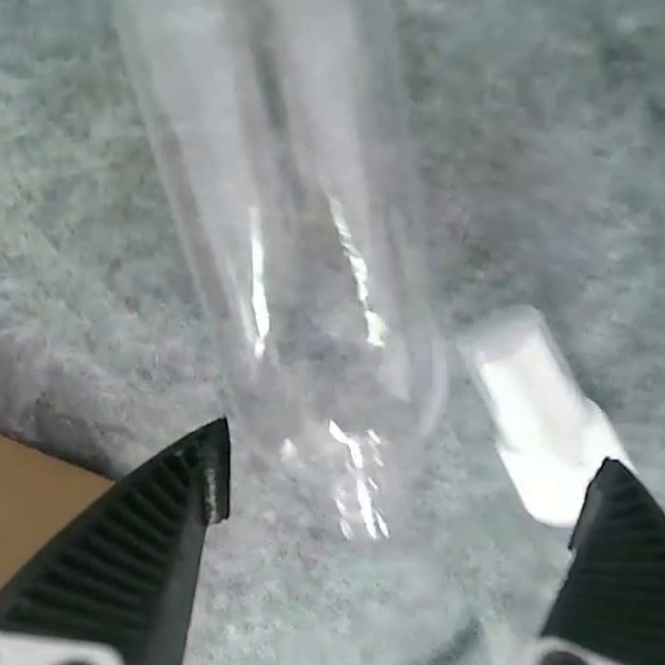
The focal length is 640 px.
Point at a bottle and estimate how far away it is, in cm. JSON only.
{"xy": [274, 107], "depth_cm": 13.7}
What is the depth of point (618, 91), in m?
0.13
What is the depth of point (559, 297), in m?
0.14
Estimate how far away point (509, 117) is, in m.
0.13
